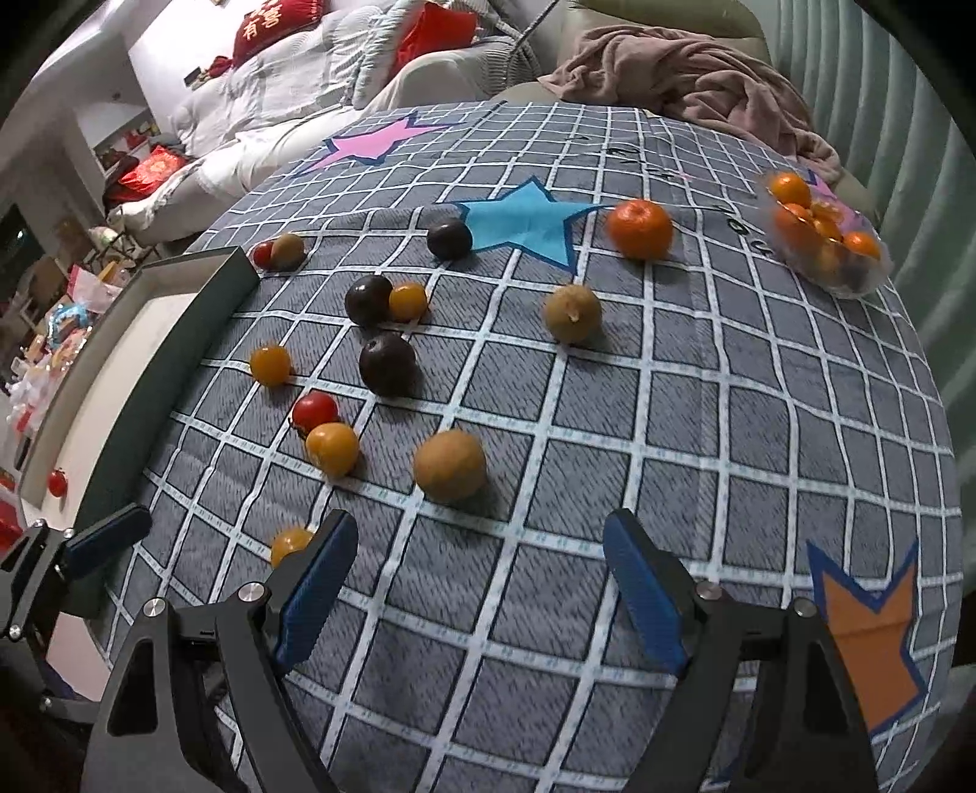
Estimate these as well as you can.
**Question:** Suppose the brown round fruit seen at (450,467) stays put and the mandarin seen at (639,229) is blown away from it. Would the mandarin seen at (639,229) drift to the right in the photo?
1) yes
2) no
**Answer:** 1

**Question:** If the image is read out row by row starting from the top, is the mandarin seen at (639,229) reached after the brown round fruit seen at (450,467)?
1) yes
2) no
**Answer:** 2

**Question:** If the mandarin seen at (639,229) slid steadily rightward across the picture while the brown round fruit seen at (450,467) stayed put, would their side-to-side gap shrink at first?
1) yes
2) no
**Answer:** 2

